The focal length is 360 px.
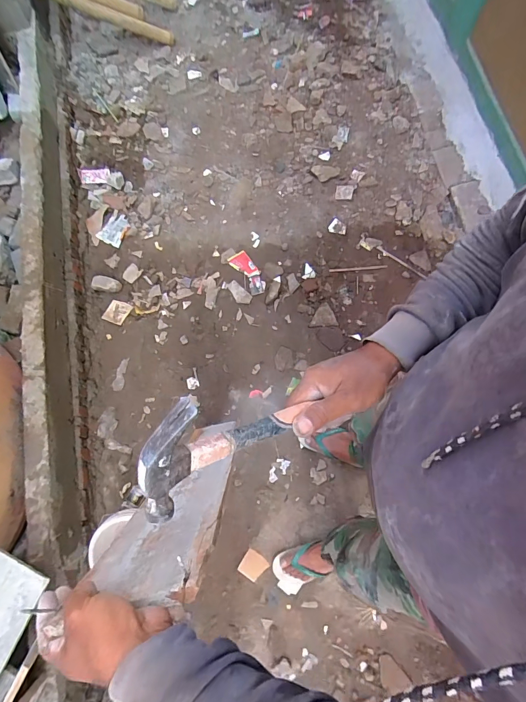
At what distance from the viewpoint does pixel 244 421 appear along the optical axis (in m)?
1.401

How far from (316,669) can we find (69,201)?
1998mm

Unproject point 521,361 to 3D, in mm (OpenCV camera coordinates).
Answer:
(157, 6, 221)

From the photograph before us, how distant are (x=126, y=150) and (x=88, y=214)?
365 mm

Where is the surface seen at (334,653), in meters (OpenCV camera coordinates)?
(0.235, 0.993, 1.196)

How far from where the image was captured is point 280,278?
5.203 feet

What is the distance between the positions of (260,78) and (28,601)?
229.3 centimetres

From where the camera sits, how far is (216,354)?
1.493 m

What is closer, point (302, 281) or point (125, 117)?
point (302, 281)

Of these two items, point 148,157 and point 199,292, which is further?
point 148,157

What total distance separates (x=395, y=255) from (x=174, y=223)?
100.7 cm

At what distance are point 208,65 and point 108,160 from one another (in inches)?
28.15

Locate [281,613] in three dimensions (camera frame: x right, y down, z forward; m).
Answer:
(0.062, 0.886, 1.229)

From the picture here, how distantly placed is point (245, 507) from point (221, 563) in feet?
0.651

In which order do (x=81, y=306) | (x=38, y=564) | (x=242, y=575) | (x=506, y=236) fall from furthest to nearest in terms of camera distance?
(x=81, y=306) > (x=242, y=575) > (x=38, y=564) > (x=506, y=236)

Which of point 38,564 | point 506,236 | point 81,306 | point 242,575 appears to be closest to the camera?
point 506,236

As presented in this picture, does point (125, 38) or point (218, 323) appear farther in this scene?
point (125, 38)

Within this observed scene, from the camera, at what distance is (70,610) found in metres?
0.341

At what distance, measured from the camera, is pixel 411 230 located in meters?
1.645

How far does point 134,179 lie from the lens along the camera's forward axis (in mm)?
1716

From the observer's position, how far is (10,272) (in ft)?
4.590

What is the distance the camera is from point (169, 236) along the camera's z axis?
1.639m

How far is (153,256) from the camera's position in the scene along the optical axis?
1.626 metres
